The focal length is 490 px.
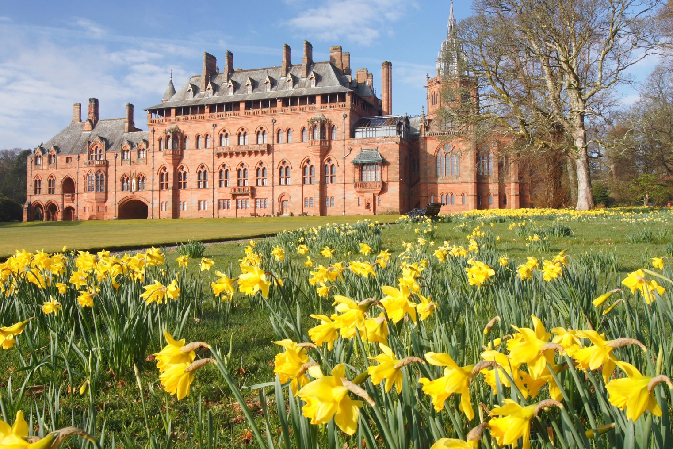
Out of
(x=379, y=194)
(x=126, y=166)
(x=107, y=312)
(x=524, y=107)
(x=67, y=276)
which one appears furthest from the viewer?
(x=126, y=166)

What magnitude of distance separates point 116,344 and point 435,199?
41.3 m

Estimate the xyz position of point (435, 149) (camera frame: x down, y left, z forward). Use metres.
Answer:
(-6.48, -8.59, 42.89)

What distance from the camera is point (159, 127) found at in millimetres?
47046

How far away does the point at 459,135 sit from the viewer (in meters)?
26.5

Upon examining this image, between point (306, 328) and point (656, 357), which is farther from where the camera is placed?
point (306, 328)

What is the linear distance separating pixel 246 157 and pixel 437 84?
1849 centimetres

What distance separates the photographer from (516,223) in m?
12.3

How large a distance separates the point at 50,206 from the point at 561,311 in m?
58.9

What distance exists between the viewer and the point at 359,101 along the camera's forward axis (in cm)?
4469

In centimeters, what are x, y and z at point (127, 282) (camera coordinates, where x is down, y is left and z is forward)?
(42, 150, 354)

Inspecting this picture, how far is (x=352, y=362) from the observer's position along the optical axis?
112 inches

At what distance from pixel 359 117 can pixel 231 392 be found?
43.6 metres

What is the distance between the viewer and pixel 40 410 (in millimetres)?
2294

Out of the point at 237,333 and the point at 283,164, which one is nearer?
the point at 237,333

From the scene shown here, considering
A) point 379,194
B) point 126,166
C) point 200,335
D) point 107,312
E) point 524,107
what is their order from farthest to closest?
point 126,166 → point 379,194 → point 524,107 → point 200,335 → point 107,312

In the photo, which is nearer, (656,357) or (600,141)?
(656,357)

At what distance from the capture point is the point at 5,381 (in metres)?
2.83

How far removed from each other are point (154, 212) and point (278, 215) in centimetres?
1263

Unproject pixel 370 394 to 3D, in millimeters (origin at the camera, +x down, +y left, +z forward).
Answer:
(482, -97, 1408)

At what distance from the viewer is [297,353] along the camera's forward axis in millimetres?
1226

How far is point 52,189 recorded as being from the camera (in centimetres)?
5202

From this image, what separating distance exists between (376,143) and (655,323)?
130 ft
